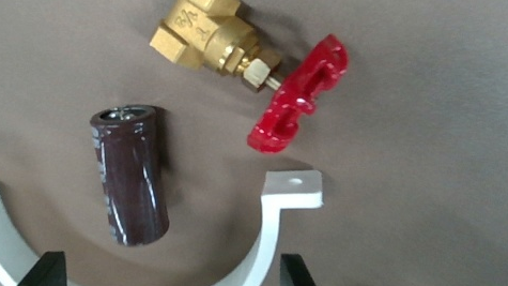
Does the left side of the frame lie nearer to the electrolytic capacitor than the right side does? yes
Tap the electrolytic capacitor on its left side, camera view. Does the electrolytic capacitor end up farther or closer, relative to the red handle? closer
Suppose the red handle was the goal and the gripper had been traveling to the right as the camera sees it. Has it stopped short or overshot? stopped short
